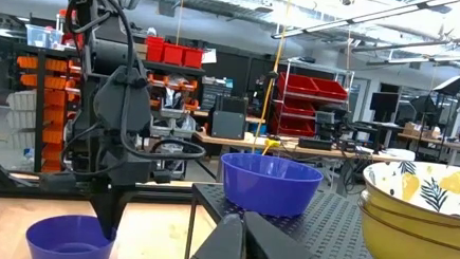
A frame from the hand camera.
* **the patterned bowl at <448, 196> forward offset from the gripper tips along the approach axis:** 15.1 cm.
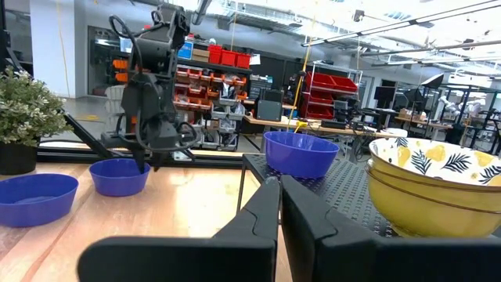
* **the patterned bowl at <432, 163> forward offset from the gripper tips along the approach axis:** 15.1 cm.
